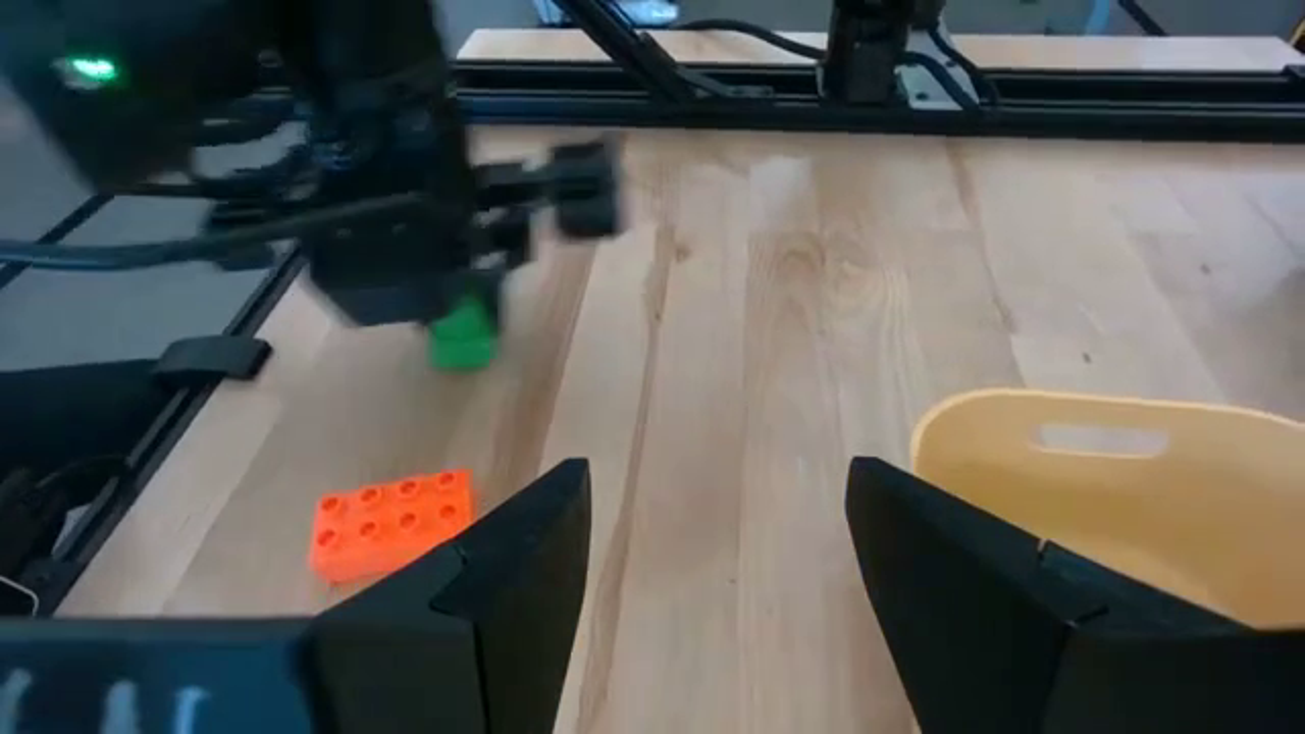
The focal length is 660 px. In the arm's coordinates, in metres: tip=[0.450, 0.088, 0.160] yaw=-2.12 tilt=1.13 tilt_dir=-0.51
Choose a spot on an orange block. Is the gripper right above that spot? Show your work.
Orange block: pixel (382, 522)
Spot straight below the gripper: below the picture
Error right in the picture: about -0.131 m
Error up in the picture: about 0.076 m
Picture right, in the arm's axes = (cos(yaw), sin(yaw)) = (cos(-2.12), sin(-2.12)) = (-0.522, -0.853)
Picture up, in the arm's axes = (-sin(yaw), cos(yaw)) = (0.853, -0.522)
Move = error right * picture right + error up * picture up = -0.131 * (-0.522, -0.853) + 0.076 * (0.853, -0.522) = (0.133, 0.072) m
Target = tip + move = (0.450, 0.088) + (0.133, 0.072) = (0.583, 0.160) m
Distance to move = sqrt(0.133^2 + 0.072^2) = 0.151 m
Lined up (within 0.02 m)? 0.151 >= 0.02, so no
